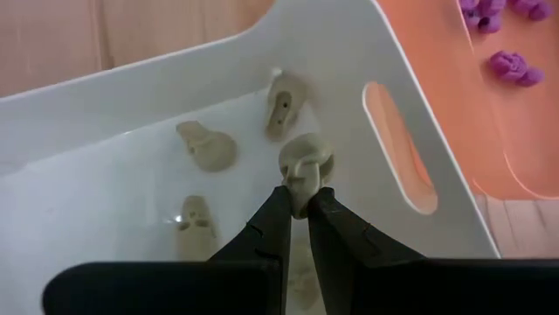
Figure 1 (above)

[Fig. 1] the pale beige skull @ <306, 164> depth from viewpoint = 10.2 centimetres
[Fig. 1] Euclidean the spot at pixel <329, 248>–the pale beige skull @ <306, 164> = 3.3 centimetres
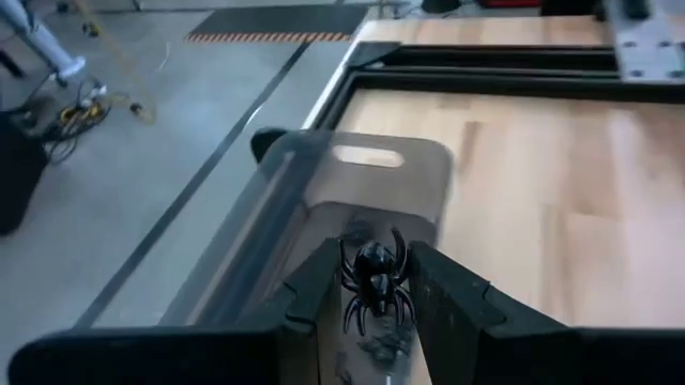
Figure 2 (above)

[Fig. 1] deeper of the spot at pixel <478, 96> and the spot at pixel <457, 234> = The spot at pixel <478, 96>
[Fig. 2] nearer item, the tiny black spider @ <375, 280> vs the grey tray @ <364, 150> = The tiny black spider
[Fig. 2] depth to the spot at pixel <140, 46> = 291.0 centimetres
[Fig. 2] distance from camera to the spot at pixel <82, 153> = 204.8 centimetres
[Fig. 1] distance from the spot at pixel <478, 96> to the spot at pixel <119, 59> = 23.7 centimetres
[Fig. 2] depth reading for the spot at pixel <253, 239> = 29.1 centimetres
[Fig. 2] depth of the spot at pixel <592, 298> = 23.6 centimetres
